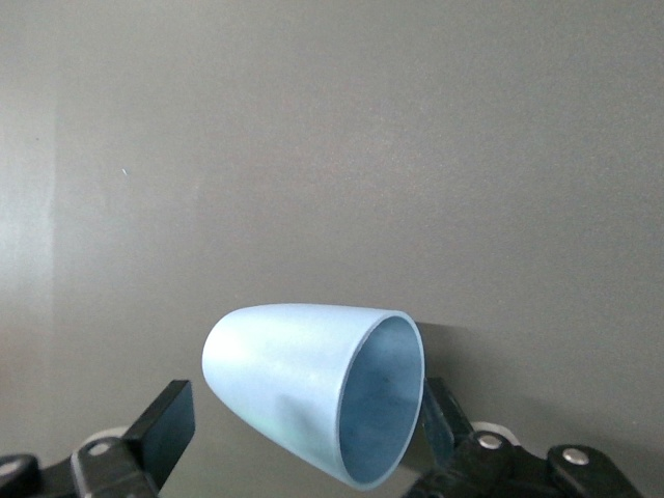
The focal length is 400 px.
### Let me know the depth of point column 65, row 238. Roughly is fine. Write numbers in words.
Seventeen inches.

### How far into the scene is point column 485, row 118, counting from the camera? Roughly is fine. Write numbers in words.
Eight inches.

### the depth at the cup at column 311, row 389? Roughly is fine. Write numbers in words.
Six inches.

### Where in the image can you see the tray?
Not visible.

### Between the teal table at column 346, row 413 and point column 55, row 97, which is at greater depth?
Not found.

